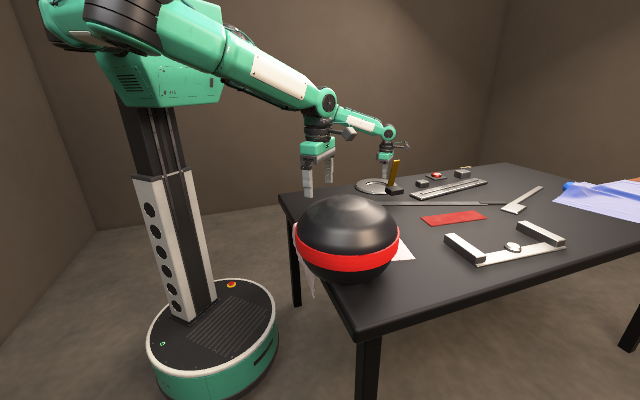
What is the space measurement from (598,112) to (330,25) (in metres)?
2.69

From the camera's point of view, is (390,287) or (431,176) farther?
(431,176)

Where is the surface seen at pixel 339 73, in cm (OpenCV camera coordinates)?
(20.6, -133.7, 292.1)

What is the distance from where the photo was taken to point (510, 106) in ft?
11.17

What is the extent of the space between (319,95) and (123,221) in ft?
9.63

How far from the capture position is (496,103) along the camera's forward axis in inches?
140.60

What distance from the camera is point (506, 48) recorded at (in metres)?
3.35

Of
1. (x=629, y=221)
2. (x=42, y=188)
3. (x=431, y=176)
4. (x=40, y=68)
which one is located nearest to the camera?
(x=629, y=221)

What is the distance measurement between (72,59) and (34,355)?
6.990 ft

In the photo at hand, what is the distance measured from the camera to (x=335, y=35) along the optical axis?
2774 mm

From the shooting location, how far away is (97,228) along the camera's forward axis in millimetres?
2698

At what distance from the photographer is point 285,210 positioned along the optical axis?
129.8 cm

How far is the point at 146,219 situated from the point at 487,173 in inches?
72.68

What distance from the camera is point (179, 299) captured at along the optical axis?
1227 mm

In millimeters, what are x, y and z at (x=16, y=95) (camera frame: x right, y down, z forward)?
(-2096, -722, 1908)

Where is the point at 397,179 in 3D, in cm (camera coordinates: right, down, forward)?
(45.9, -12.2, 163.8)

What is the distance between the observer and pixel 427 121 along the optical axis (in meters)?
3.49

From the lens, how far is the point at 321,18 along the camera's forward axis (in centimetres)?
267.8

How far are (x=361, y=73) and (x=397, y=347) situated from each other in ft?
8.68

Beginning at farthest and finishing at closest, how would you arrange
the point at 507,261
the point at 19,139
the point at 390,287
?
the point at 19,139, the point at 507,261, the point at 390,287

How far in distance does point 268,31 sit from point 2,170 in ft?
7.23

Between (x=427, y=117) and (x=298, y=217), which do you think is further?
(x=427, y=117)

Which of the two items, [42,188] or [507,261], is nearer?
[507,261]
